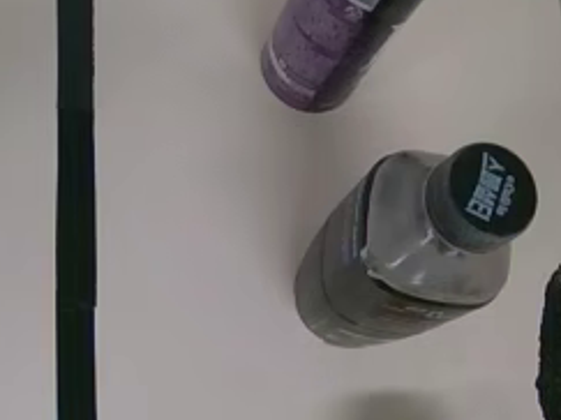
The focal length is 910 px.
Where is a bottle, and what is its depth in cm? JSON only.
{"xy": [412, 255], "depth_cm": 36.3}
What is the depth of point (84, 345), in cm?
44.4
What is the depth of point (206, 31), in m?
0.514
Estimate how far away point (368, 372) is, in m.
0.482
